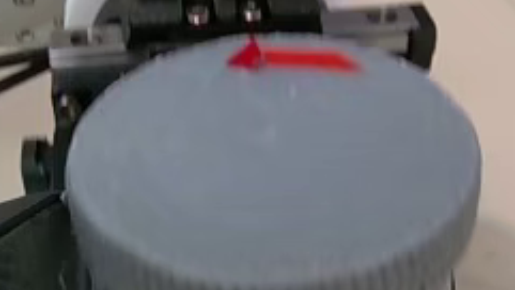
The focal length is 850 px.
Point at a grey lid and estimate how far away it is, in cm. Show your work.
Location: (274, 203)
Edge pixels: (69, 188), (477, 188)
Size in pixels = 477 − 69 = 408 px
Physical size ≈ 4.5 cm
Depth = focal length × physical size ÷ size in pixels = 850 × 4.5 ÷ 408 = 9.4 cm
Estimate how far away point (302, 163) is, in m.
0.09
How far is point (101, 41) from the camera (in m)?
0.15
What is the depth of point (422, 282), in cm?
8.7
